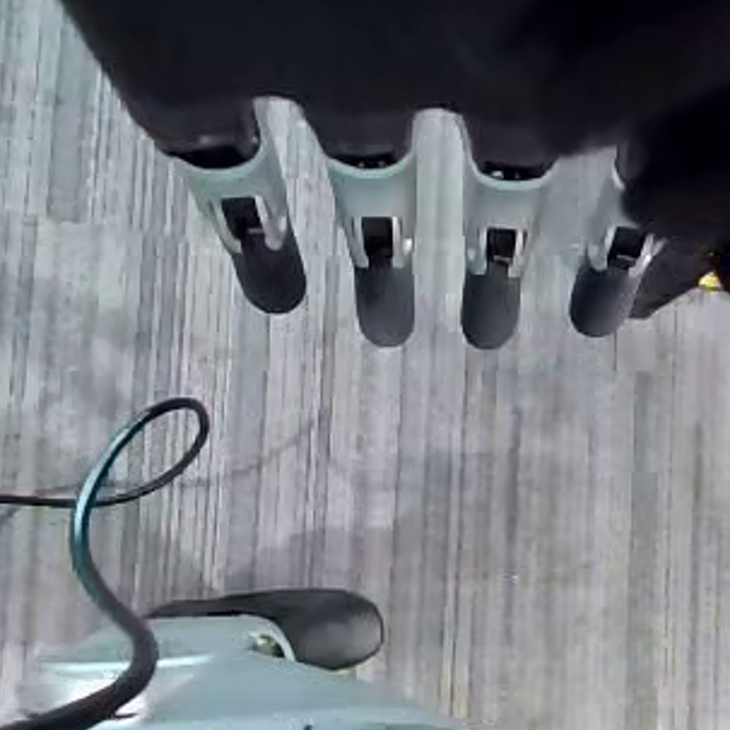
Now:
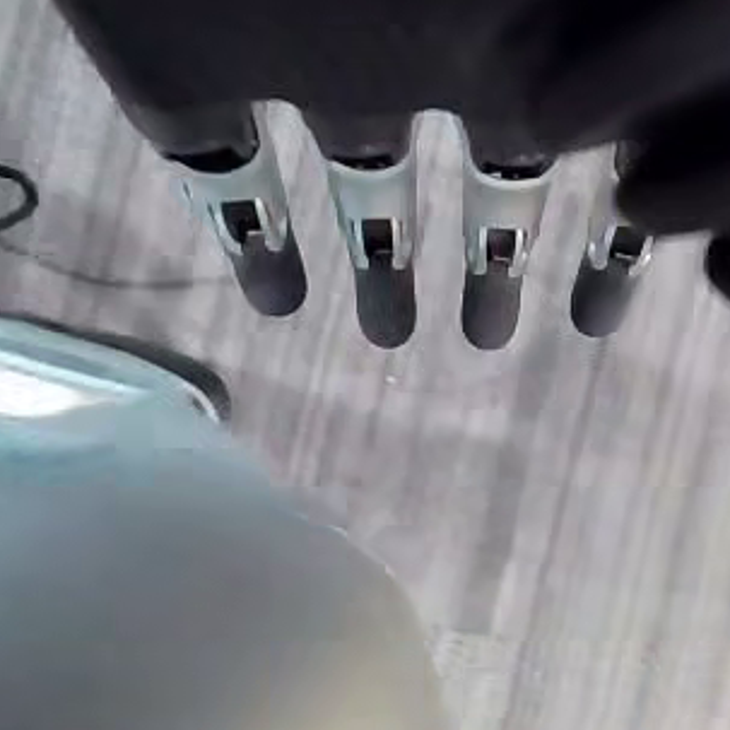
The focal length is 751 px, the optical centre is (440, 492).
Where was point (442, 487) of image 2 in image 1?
[582, 664]
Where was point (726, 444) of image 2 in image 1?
out of view
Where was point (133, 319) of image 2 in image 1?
[281, 579]
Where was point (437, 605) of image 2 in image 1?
out of view
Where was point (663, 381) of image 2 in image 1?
out of view
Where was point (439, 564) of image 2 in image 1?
out of view
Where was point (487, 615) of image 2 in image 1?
out of view
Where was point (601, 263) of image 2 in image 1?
on the gripper
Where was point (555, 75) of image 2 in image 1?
on the gripper
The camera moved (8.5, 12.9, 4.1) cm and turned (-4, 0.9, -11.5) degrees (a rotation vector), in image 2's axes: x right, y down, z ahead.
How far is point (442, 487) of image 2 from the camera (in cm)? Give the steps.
Match in image 1: (582, 664)
Lens distortion: small
Corrected for the turn = (582, 664) rotated by (4, -0.9, 11.5) degrees = (537, 633)
Disparity in y = 633 - 487 = 146 px
Pixels from centre = 633 - 492 = 141 px
Depth = (focal length · move down - pixels from centre · move ahead) / disparity = (751 · 12.9 - 141 · 4.1) / 146 = (9687.9 - 578.1) / 146 = 9109.8 / 146 = 62.4 cm
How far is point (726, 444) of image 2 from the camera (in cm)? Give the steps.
Match in image 1: out of view, so can't triangulate
Estimated depth ≈ 70.7 cm
